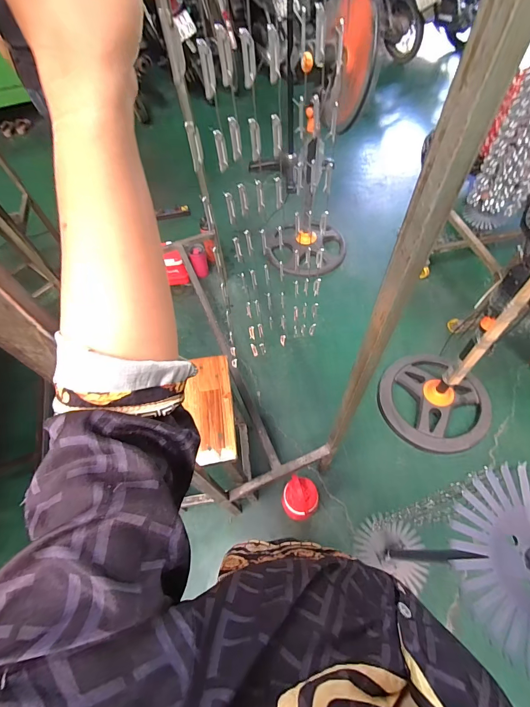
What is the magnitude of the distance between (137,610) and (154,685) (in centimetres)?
3.2

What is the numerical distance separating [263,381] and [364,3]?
1544 millimetres

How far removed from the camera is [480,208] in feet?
5.43

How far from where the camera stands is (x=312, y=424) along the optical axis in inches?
60.01

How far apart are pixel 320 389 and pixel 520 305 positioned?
885 mm

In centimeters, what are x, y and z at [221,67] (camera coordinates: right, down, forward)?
(-3.5, -22.9, 26.6)

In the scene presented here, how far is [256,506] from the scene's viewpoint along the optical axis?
1.30m

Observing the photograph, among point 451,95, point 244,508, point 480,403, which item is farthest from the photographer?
point 480,403

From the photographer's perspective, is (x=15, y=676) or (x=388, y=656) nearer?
(x=15, y=676)

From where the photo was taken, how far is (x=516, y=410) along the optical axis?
4.863 ft

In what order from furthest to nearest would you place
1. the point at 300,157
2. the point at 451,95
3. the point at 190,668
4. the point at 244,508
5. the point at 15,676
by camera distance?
the point at 300,157 > the point at 244,508 > the point at 451,95 > the point at 190,668 > the point at 15,676

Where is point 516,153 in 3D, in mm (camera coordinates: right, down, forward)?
(1074, -848, 1375)

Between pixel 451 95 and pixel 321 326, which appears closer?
pixel 451 95

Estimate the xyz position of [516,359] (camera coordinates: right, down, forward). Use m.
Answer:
(1.229, 0.034, 1.572)

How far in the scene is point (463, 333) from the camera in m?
1.29

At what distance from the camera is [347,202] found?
7.971ft

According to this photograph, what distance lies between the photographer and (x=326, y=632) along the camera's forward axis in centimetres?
25.0

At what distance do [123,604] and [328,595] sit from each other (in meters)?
0.19

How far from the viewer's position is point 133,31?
16.4cm

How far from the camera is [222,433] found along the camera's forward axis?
0.81 metres

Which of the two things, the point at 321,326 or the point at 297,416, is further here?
the point at 321,326

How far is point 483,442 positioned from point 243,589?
152.1cm

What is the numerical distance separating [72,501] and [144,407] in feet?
0.24
